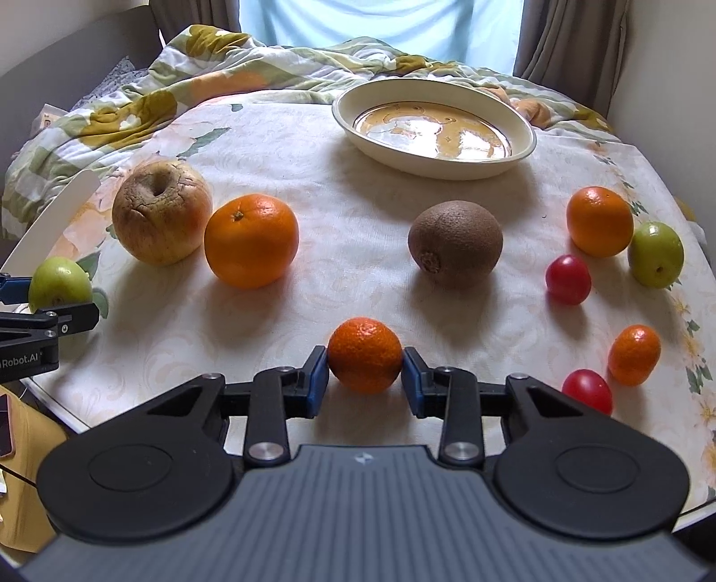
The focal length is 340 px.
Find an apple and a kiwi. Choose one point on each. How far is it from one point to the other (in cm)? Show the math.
Apple: pixel (162, 203), depth ≈ 16.8 cm
Kiwi: pixel (456, 239), depth ≈ 17.3 cm
Gap across the image ≈ 16.9 cm
Depth gap = 17.3 - 16.8 = 0.5 cm
Distance = √(gap across the image² + depth gap²) = √(16.9² + 0.5²) = 16.9 cm
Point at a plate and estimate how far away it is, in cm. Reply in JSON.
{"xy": [426, 128], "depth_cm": 31.3}
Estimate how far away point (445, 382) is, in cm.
9.9
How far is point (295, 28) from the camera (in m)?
1.24
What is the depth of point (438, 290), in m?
0.20
